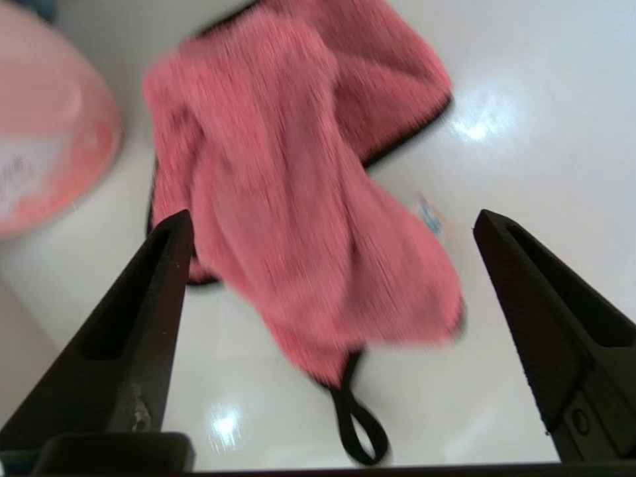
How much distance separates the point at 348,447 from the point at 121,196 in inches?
6.91

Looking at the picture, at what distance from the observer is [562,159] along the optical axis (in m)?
0.206

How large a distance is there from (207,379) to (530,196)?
0.623ft

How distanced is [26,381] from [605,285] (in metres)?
0.294

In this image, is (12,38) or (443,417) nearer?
(12,38)

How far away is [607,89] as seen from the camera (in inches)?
7.97

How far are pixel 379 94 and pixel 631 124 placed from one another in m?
0.121

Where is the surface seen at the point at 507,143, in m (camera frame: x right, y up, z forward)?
(0.091, 0.046, 0.207)

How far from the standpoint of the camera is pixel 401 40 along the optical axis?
19.9cm

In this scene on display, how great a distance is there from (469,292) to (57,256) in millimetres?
217

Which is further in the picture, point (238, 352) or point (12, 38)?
point (238, 352)

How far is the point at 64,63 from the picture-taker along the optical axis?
171mm

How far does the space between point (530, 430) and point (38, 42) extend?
11.08 inches

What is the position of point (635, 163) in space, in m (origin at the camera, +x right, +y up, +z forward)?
(0.151, 0.036, 0.204)

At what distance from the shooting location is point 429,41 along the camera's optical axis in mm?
207

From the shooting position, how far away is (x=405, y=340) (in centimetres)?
17.9

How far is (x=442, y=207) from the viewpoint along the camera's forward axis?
212 mm

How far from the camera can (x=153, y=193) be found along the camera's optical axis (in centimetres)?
21.5

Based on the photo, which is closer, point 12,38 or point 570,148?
point 12,38

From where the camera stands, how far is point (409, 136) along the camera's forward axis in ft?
0.680

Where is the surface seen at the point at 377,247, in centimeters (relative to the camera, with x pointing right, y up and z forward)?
(2.3, -0.4, 17.1)
